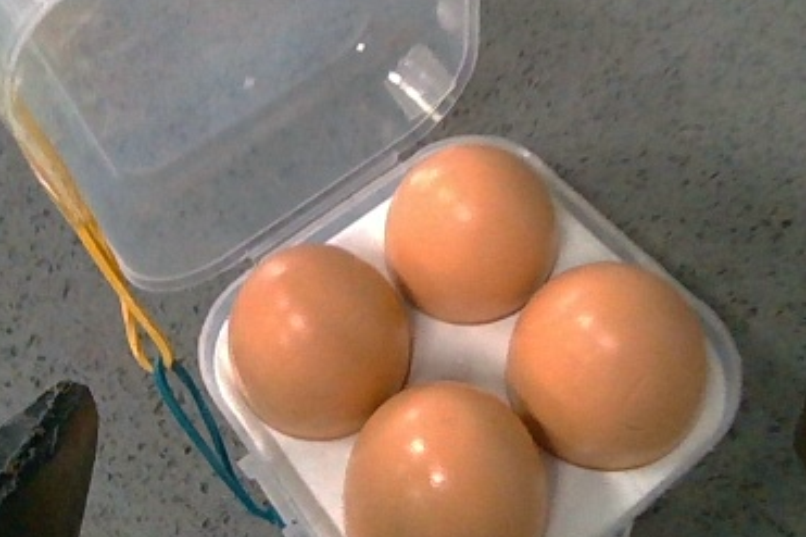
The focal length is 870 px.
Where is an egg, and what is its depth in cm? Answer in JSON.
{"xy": [448, 468], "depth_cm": 16.2}
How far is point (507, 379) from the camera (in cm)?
19.6
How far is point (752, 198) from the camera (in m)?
0.26
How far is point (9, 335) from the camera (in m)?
0.26
